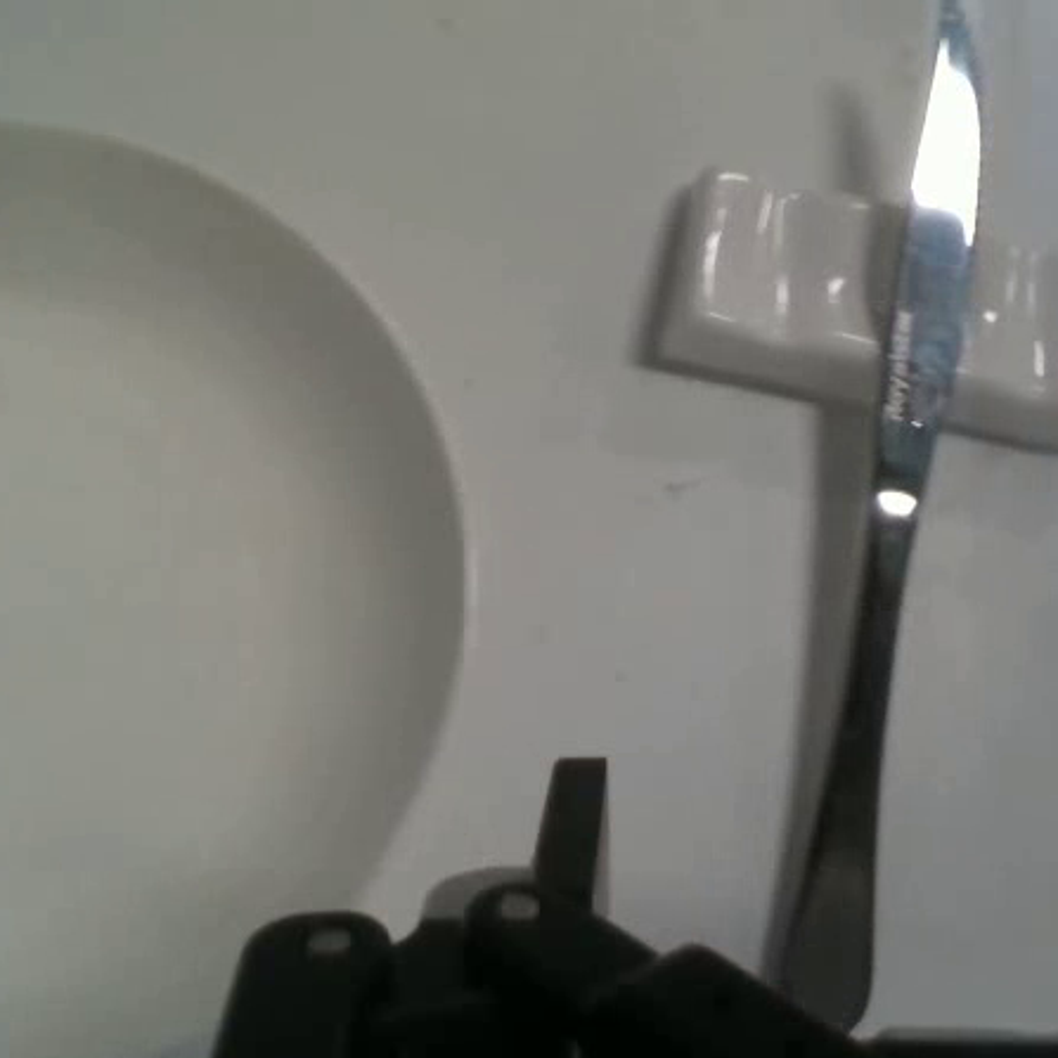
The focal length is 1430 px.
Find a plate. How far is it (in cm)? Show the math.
Pixel: (183, 545)
Edge pixels: (179, 166), (179, 1037)
Size in pixels = 1037 - 166 = 871 px
Actual size: about 16.2 cm
Distance = focal length * actual size / size in pixels = 1430 * 16.2 / 871 = 26.6 cm
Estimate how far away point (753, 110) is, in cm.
33.9
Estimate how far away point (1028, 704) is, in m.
0.324
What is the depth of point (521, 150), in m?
0.326
